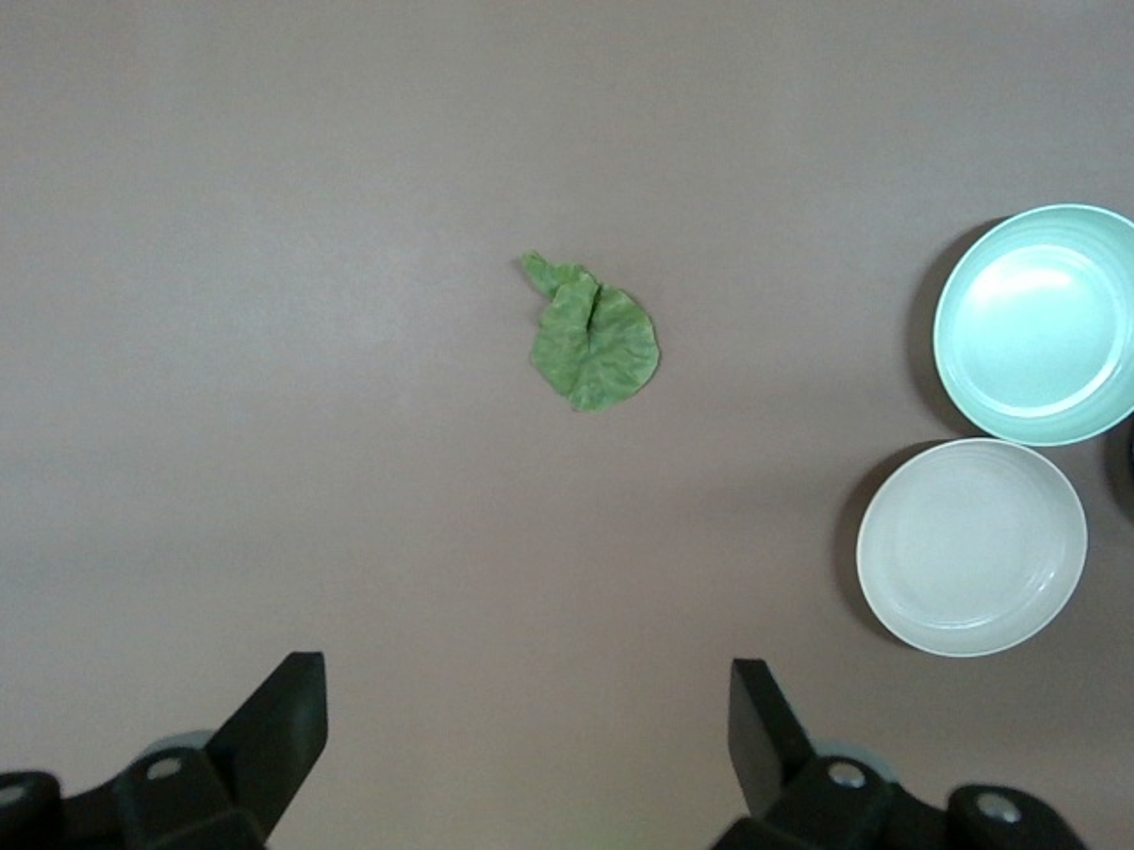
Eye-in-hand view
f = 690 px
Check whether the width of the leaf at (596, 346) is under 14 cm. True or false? true
